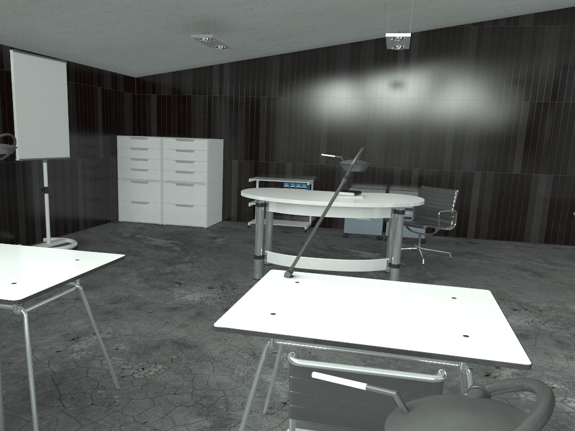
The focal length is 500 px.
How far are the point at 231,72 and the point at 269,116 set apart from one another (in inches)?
31.7

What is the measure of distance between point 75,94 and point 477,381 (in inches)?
207

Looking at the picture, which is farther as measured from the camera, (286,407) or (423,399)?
(286,407)

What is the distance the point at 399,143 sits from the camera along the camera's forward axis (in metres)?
6.51

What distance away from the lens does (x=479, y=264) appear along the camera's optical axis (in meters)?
5.15

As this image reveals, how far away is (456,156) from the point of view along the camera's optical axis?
639 cm

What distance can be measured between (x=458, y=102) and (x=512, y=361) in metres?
5.50

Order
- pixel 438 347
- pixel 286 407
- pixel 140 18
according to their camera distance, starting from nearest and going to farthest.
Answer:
pixel 438 347 → pixel 286 407 → pixel 140 18

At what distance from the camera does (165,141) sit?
258 inches

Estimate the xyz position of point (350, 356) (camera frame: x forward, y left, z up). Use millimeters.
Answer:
(2872, -361, -810)

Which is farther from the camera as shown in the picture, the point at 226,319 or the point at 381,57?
the point at 381,57

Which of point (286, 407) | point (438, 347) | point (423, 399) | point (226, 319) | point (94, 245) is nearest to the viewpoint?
point (423, 399)

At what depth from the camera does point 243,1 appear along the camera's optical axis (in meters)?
4.32

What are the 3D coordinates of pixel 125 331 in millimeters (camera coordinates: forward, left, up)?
(3102, 1006, -721)

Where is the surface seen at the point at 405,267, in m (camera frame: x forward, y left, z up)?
(4.90, -1.16, -0.51)

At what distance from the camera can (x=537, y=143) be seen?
6.17 metres

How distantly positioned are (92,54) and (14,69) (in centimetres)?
124

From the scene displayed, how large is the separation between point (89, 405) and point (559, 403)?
2.23 metres

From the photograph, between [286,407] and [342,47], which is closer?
[286,407]

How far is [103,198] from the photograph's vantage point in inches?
258

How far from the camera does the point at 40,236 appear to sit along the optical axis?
5.43m

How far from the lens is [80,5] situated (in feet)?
12.9

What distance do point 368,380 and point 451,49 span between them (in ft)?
19.3
